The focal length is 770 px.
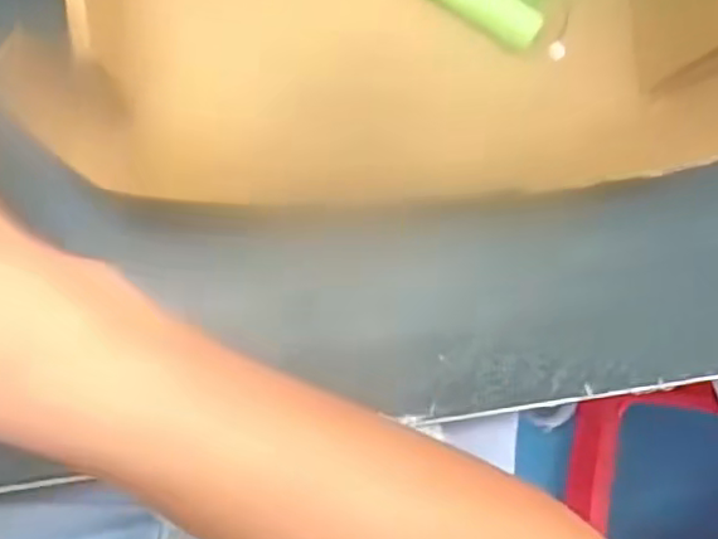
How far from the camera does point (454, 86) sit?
283 millimetres

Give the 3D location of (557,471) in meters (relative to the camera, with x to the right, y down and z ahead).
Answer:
(0.265, 0.271, 1.027)

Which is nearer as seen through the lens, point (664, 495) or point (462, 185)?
point (462, 185)

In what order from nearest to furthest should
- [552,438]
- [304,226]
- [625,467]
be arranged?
[304,226], [552,438], [625,467]

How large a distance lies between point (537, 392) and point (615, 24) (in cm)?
13.3

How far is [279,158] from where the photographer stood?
271 millimetres

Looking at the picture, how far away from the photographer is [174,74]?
0.270 metres

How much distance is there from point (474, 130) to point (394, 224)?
0.045 m

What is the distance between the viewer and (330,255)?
0.267 m

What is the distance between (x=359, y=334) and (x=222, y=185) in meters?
0.069

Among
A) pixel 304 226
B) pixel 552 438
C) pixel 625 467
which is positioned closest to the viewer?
pixel 304 226

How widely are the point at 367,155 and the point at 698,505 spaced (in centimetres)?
99.9

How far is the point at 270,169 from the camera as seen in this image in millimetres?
267

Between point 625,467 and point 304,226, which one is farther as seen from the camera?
point 625,467

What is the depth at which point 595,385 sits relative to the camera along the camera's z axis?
0.279 m

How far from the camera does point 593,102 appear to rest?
10.91 inches

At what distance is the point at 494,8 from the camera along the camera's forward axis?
28.1 centimetres

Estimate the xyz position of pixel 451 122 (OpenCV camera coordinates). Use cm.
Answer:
(3.3, -5.2, 28.1)

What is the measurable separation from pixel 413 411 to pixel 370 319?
0.117 ft

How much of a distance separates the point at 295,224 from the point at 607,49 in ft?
0.414

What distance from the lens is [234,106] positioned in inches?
10.80

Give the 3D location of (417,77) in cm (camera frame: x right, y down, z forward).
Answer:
(2.1, -6.9, 28.4)
